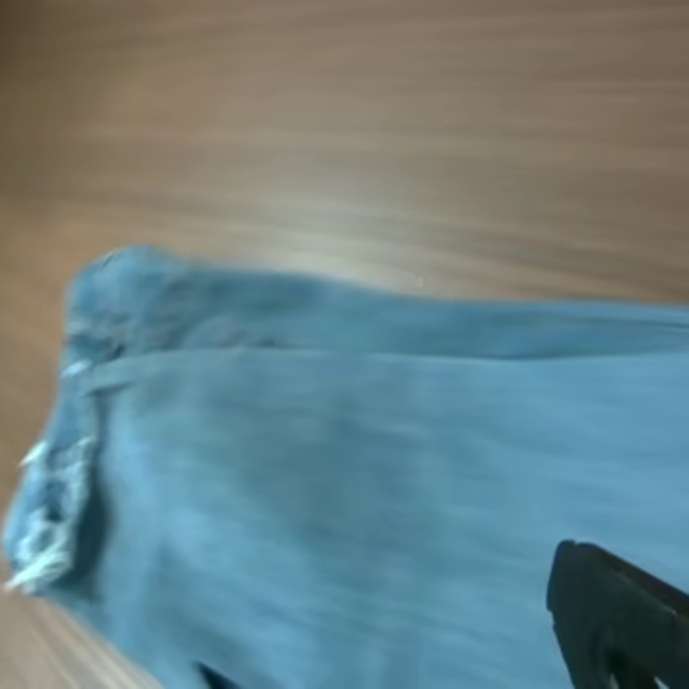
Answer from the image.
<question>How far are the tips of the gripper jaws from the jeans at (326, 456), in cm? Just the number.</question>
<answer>20.0</answer>
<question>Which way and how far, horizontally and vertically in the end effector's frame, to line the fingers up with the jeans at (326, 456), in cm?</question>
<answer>right: 2.6, down: 9.8</answer>
